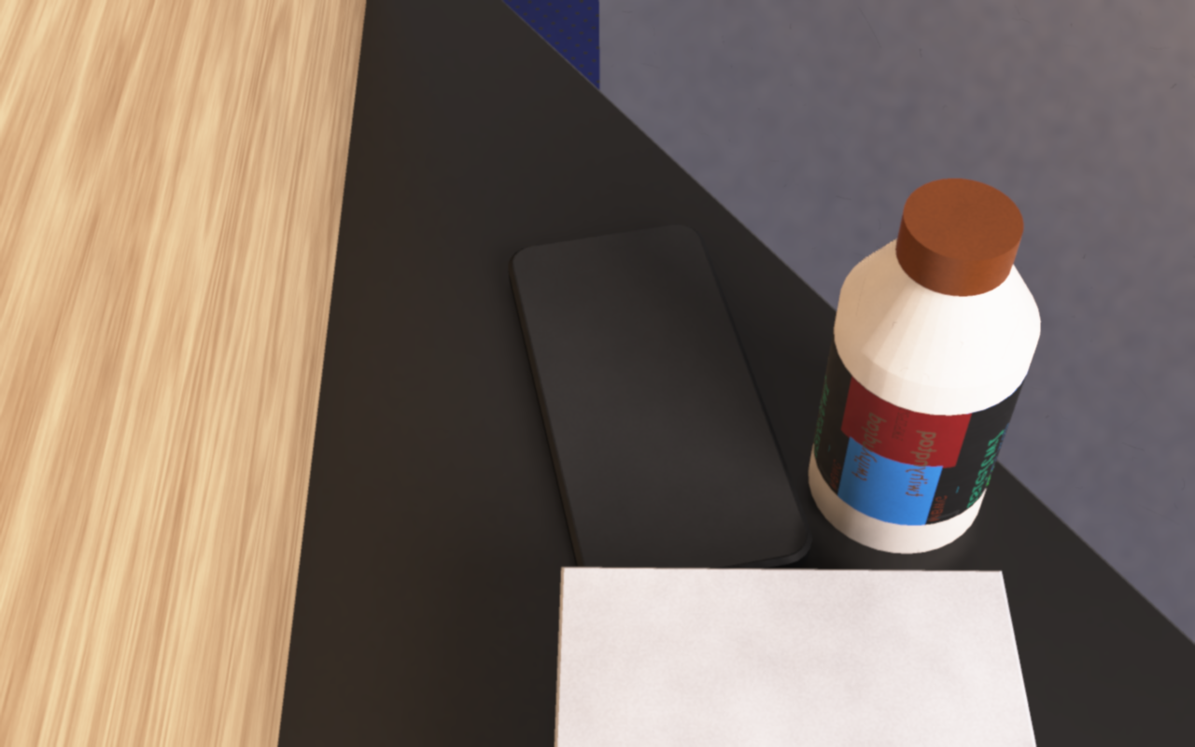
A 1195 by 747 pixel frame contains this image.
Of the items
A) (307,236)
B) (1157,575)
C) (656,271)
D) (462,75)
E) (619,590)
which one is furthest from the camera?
(1157,575)

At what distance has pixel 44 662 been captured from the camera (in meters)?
0.221

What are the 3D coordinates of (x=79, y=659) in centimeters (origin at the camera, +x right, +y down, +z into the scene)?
(-8.8, 4.8, 23.7)

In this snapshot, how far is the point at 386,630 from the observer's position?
0.408 metres

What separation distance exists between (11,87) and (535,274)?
281 millimetres

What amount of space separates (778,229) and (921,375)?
695mm

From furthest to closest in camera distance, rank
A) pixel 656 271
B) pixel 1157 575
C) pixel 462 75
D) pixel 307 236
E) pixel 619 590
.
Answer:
pixel 1157 575 → pixel 462 75 → pixel 656 271 → pixel 307 236 → pixel 619 590

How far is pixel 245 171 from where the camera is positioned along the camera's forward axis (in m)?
0.370

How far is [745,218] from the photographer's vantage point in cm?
108.2

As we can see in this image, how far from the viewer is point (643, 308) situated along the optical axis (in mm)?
478

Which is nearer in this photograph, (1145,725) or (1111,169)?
(1145,725)

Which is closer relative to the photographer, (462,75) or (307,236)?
(307,236)

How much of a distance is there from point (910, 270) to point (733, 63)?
2.199ft

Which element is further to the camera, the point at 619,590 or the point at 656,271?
the point at 656,271

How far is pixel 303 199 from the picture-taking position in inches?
17.72

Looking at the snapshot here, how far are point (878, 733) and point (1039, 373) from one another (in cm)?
56.7

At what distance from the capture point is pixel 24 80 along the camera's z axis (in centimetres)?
22.1

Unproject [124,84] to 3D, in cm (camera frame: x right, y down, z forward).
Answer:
(-9.2, -5.6, 27.1)

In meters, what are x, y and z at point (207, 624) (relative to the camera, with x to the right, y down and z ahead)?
(-0.089, 0.057, 0.318)

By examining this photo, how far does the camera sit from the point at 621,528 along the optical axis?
420 millimetres

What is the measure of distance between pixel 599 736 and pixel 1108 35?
507 mm

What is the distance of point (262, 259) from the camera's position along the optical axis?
1.271ft

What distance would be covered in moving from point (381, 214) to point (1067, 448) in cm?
52.2
